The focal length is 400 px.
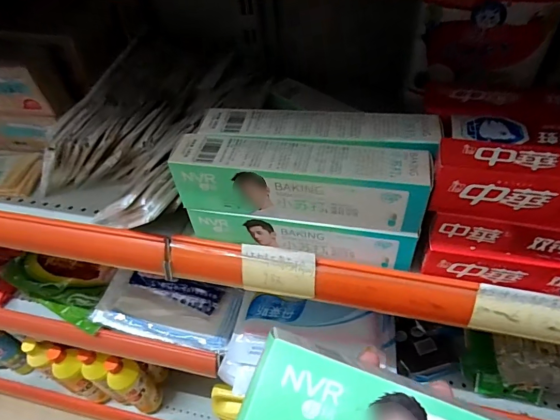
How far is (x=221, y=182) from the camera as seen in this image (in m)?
0.332

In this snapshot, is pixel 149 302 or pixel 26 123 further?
pixel 149 302

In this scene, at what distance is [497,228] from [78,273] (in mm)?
648

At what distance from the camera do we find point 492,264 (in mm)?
327

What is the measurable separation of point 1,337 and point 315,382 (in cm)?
95.2

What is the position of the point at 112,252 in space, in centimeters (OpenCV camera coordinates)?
(-17.9, 4.6, 43.1)

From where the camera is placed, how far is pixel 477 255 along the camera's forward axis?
1.067 ft

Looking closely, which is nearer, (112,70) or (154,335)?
(112,70)

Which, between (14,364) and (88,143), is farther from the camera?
(14,364)

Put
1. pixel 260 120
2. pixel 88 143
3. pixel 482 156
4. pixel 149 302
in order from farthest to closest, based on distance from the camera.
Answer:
pixel 149 302, pixel 88 143, pixel 260 120, pixel 482 156

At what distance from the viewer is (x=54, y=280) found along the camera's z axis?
2.246 feet

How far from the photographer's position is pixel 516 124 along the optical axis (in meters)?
0.316

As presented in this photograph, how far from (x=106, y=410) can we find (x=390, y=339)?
2.399ft

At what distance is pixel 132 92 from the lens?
1.560 feet

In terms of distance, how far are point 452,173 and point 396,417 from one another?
0.545 ft

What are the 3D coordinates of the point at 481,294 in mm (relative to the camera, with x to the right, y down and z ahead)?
(168, 70, 333)

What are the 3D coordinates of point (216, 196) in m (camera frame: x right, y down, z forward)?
(-0.055, -0.012, 0.348)

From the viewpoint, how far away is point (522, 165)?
0.271m

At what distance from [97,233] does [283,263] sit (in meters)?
0.209

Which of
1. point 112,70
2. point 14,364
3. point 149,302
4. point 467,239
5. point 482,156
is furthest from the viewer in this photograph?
point 14,364

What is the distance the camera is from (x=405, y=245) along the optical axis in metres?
0.338

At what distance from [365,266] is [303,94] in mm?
226

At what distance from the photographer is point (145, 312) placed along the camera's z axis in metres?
0.656
